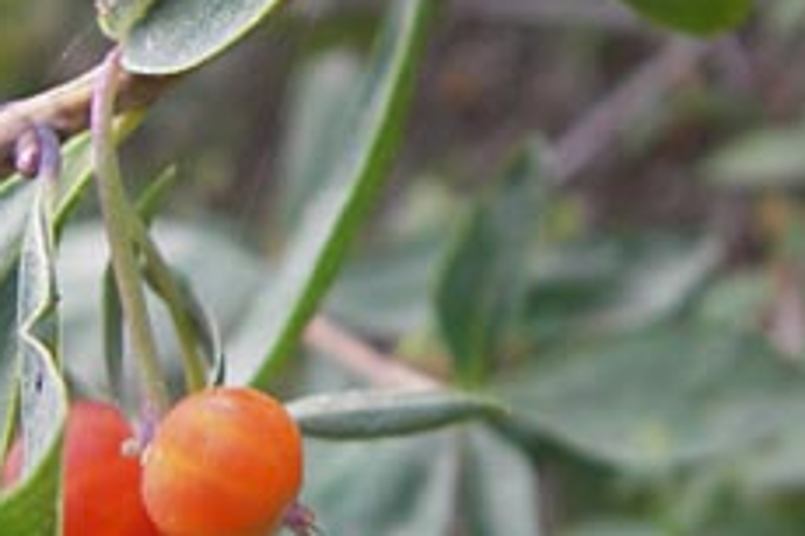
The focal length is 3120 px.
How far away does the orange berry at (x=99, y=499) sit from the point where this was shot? around 13.3 centimetres
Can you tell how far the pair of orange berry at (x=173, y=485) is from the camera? around 12.6 centimetres
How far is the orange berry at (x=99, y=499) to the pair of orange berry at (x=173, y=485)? around 0.8 centimetres
